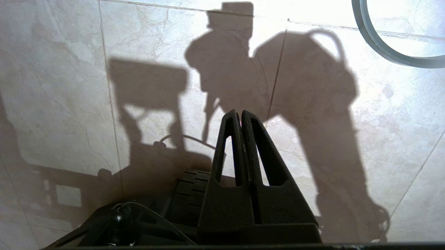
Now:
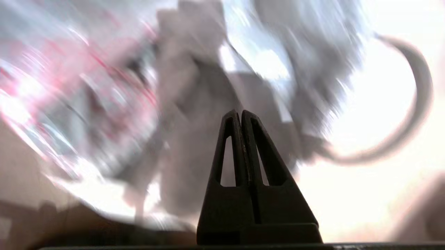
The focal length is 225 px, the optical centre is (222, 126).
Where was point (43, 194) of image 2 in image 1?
[99, 164]
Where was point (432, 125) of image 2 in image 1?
out of view
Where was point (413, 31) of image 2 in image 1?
out of view
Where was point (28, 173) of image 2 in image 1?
[80, 142]
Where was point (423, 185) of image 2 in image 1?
out of view
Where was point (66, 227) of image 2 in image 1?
[125, 192]
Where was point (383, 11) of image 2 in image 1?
out of view
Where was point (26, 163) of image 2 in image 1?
[76, 131]
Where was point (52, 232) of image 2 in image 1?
[114, 198]
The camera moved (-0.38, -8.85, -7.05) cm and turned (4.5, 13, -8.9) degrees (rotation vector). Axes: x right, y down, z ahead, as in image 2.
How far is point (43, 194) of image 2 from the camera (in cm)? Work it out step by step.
Match in image 1: (99, 164)
Lens distortion: small
Corrected for the turn = (99, 164) rotated by (-4.5, -13, 8.9) degrees = (12, 163)
Parallax in x = 12 − 43 = -31 px
Pixels from centre = 12 − 222 = -210 px
Depth = (focal length × move right − pixels from centre × move ahead) ÷ parallax = (225 × (-0.38) − (-210) × (-7.05)) ÷ (-31) = (-85.5 − 1480.5) ÷ (-31) = -1566 ÷ (-31) = 50.5 cm
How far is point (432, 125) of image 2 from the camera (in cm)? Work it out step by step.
Match in image 1: out of view, so can't triangulate
Depth by eye ≈ 44.7 cm
